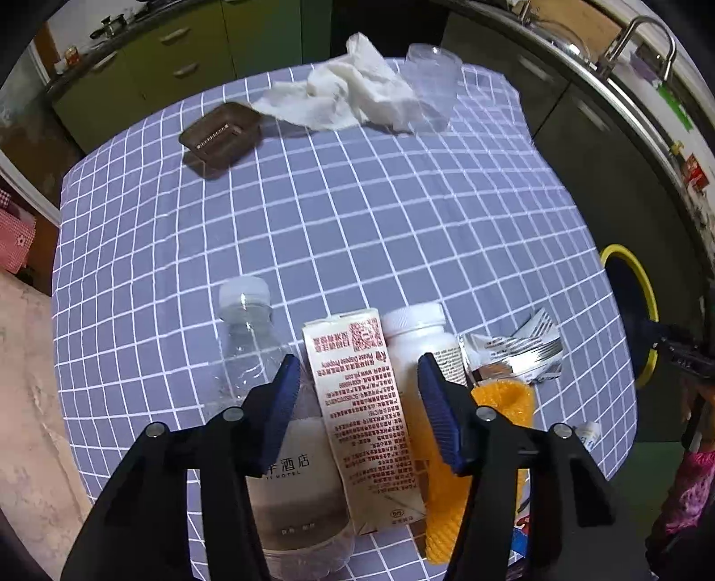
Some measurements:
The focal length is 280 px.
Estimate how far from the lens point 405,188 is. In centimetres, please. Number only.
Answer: 21.3
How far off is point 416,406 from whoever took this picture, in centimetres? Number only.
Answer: 11.9
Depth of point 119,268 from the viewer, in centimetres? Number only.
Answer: 17.7
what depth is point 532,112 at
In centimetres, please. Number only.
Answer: 49.2
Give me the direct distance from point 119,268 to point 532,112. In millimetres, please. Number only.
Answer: 877
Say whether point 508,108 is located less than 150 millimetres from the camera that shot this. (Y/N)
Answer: N.
